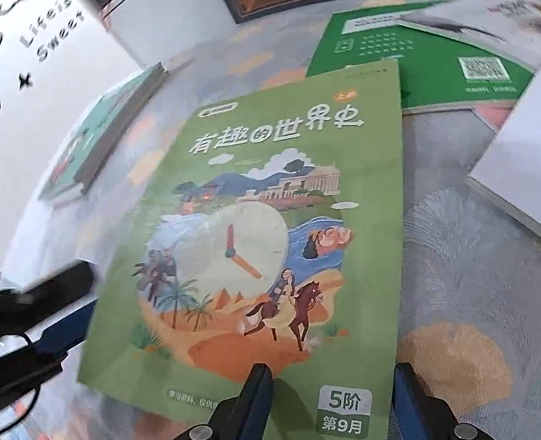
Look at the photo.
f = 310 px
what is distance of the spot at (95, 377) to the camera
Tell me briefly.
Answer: The scene depth at the spot at (95, 377) is 147mm.
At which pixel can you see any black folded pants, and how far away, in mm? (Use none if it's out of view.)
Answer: none
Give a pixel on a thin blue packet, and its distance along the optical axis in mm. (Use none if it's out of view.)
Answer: none
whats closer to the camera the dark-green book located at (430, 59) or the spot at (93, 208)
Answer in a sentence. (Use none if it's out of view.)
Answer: Between the dark-green book located at (430, 59) and the spot at (93, 208), the one that comes first in depth is the dark-green book located at (430, 59).
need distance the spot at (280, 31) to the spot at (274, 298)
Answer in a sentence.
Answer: distance from the spot at (280, 31) to the spot at (274, 298) is roughly 342mm
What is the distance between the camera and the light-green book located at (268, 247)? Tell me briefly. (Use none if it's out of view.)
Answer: The depth of the light-green book located at (268, 247) is 149mm.
